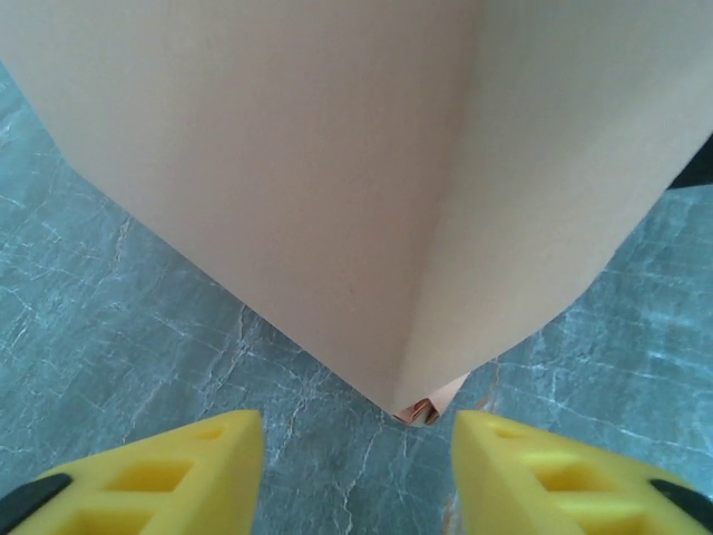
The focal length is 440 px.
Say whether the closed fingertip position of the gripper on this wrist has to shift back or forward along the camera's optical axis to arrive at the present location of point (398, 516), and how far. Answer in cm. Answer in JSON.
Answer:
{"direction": "forward", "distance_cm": 3.5}

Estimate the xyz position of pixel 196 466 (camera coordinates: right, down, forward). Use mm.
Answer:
(-24, 30, 67)

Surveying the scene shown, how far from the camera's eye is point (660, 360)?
0.448 feet

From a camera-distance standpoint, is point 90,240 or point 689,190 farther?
point 90,240

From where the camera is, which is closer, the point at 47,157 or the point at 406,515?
the point at 406,515

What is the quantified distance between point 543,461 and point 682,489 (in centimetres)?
1.8

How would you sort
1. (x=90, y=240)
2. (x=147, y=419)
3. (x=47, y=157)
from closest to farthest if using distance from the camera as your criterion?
(x=147, y=419), (x=90, y=240), (x=47, y=157)

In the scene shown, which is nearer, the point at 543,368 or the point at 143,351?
the point at 543,368

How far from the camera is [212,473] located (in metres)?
0.07

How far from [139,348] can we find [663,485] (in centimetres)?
16.1

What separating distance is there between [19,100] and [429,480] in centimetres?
28.2

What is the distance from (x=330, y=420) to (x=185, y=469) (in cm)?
8.0

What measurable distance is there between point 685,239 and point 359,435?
0.432 ft

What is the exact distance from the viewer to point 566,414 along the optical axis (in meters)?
0.13

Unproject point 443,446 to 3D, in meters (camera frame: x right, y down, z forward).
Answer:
(0.029, 0.055, 0.135)

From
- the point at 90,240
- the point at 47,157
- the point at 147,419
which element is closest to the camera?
the point at 147,419

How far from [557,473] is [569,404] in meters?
0.07

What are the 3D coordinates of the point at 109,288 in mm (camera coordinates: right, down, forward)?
(-99, 8, 178)

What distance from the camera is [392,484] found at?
5.22 inches

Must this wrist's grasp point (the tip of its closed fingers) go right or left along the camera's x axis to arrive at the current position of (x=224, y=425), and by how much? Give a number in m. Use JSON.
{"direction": "left", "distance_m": 0.025}

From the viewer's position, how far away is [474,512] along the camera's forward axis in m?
0.08

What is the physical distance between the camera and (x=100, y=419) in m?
0.15

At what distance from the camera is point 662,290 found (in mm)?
146

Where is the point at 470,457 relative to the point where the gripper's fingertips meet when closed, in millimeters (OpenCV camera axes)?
(21, 0, -13)

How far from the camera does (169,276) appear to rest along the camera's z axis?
177mm

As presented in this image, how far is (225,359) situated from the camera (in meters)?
0.16

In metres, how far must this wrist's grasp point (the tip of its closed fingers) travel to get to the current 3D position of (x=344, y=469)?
0.05
